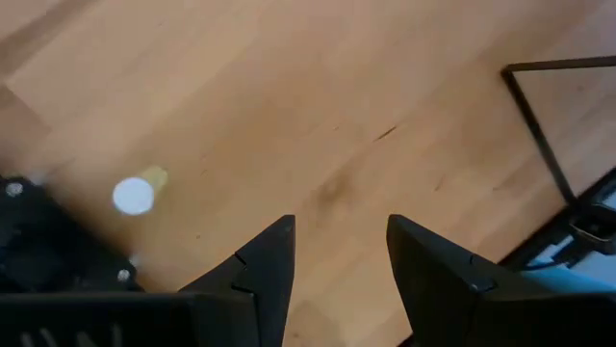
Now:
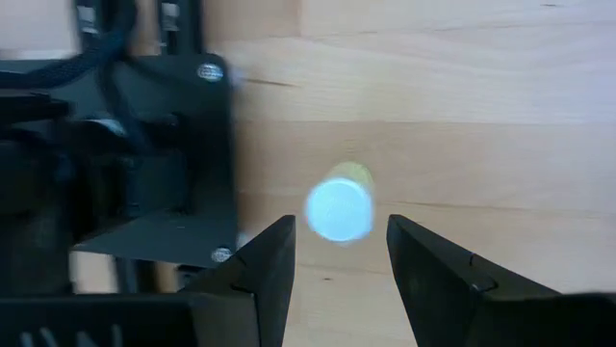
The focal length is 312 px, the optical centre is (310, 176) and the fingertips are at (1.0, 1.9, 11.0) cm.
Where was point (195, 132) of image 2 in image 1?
[43, 230]
